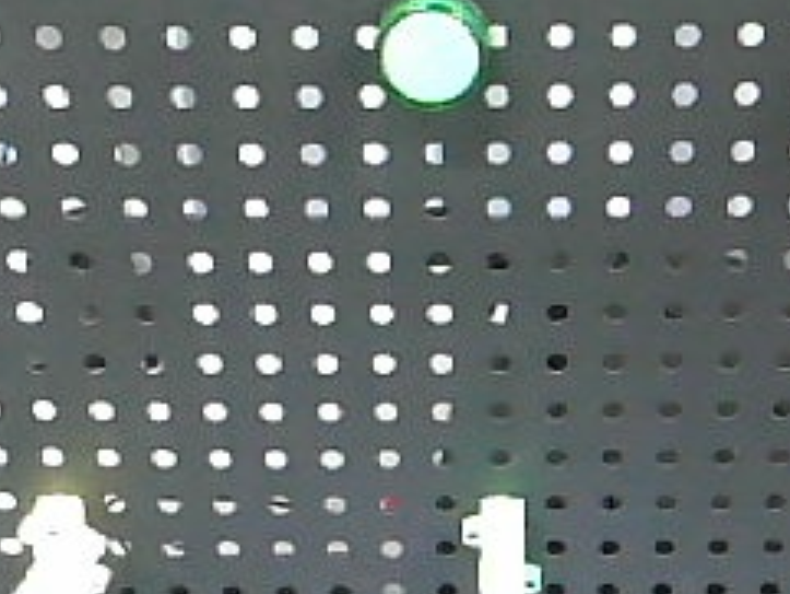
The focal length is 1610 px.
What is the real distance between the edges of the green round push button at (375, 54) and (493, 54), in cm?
3.0
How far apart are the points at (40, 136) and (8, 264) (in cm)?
3.9
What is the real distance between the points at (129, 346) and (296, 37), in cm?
10.1
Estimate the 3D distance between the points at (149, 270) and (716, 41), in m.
0.160
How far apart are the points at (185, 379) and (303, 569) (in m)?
0.071
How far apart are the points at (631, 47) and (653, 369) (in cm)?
9.3
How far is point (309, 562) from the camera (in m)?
0.471
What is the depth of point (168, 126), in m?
0.408
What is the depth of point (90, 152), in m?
0.411
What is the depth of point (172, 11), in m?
0.394
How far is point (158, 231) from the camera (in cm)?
42.2
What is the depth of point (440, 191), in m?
0.420
